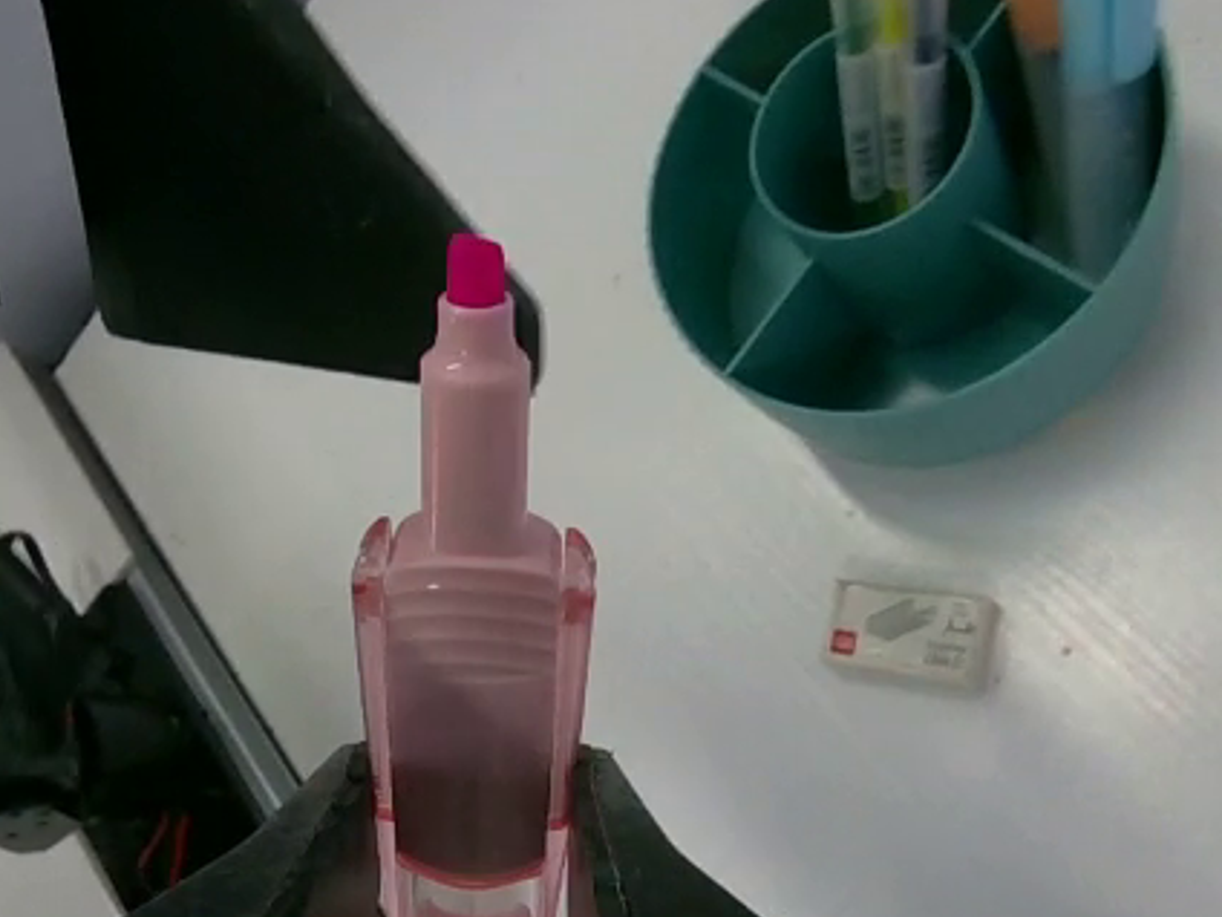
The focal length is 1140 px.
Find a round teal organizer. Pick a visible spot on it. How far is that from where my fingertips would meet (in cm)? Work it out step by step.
Where the fingertips would meet: pixel (473, 774), depth ≈ 14.9 cm
Round teal organizer: pixel (926, 335), depth ≈ 36.5 cm
Ahead = object depth − fingertip depth = 36.5 − 14.9 = 21.6 cm
Right of the fingertips ≈ 13.8 cm
Down from the fingertips ≈ -11.4 cm
Straight-line distance = √(ahead² + right² + down²) = √(21.6² + 13.8² + (-11.4)²) = 28.1 cm
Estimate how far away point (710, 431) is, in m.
0.448
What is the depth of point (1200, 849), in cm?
34.6
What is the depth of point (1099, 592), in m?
0.369
